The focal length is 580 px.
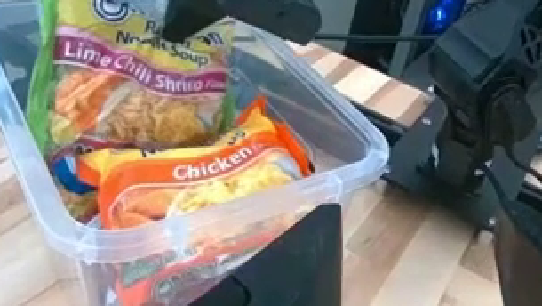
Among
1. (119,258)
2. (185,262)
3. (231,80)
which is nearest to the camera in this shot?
(119,258)

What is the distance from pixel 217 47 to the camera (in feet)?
1.35

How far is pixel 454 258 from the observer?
1.564 ft

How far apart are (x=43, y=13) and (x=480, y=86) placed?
30.3 centimetres

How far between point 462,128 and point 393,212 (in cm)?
9.9

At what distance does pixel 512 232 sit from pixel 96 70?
12.67 inches

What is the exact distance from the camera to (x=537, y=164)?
60.4 cm

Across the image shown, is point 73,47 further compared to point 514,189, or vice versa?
point 514,189

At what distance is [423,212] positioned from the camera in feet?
1.71

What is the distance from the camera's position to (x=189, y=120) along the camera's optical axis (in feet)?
1.33

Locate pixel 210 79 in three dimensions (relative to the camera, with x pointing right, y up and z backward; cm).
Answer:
(-4.0, 5.1, -40.9)

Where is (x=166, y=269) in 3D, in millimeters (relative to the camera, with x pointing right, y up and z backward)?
(-52, -59, -311)

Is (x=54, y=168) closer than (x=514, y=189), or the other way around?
(x=54, y=168)

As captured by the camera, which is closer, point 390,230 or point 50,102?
point 50,102

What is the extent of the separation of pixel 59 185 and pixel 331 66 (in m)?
0.41

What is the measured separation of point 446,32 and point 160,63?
231 mm

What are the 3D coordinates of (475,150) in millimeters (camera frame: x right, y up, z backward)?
(178, 2, -483)

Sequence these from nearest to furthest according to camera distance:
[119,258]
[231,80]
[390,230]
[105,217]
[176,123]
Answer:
[119,258] < [105,217] < [176,123] < [231,80] < [390,230]

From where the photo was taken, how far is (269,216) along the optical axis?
0.29 metres

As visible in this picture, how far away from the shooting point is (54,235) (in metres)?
0.26

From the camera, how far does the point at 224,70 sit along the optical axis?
0.42 metres

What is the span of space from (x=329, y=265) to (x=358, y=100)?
584 millimetres

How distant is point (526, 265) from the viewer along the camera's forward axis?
0.278 feet
